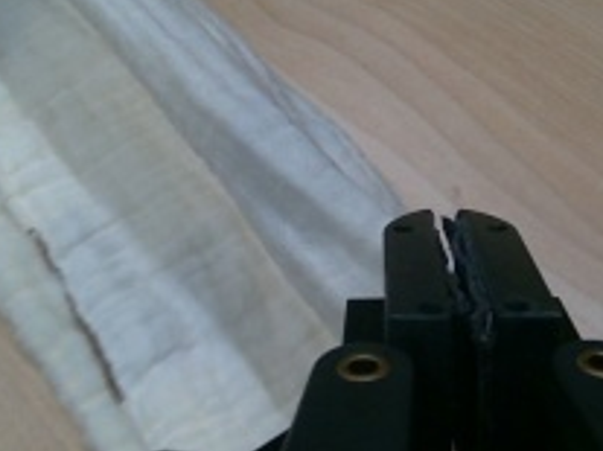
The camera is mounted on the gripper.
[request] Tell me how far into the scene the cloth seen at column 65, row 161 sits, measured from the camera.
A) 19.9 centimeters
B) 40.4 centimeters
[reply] A
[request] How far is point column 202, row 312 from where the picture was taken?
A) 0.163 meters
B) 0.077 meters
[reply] A
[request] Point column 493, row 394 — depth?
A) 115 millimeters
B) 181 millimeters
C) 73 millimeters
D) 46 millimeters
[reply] C
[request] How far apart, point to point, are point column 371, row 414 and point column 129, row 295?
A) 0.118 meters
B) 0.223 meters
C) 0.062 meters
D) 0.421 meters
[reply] A
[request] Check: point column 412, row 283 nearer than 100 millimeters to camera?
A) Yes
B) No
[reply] A
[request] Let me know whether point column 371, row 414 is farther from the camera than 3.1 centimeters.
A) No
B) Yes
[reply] B
